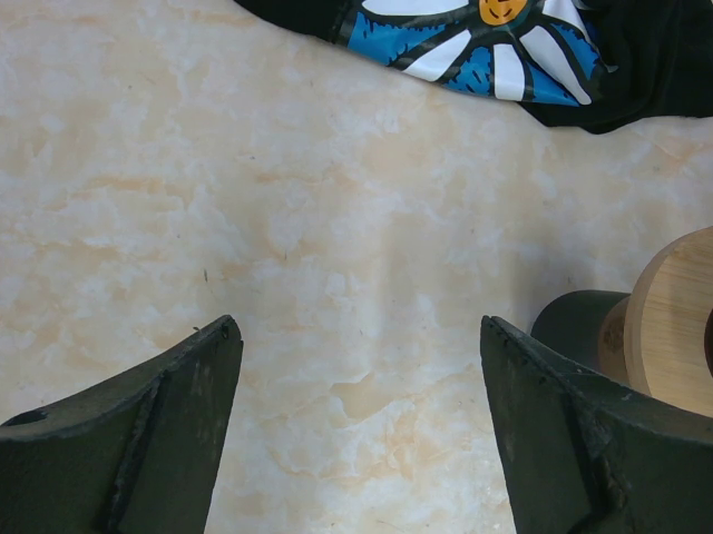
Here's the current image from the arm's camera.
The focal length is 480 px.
Q: How far away from the viewer does the spot at x=225, y=223 sit?
A: Approximately 34.2 centimetres.
Q: Compare the spot at x=616, y=454 with the spot at x=380, y=23: which one is closer to the camera?
A: The spot at x=616, y=454 is in front.
Q: Looking at this photo, what's the depth of the spot at x=392, y=471?
A: Somewhere near 32.2 centimetres.
Q: The spot at x=363, y=375 — depth?
A: That's 33.2 centimetres.
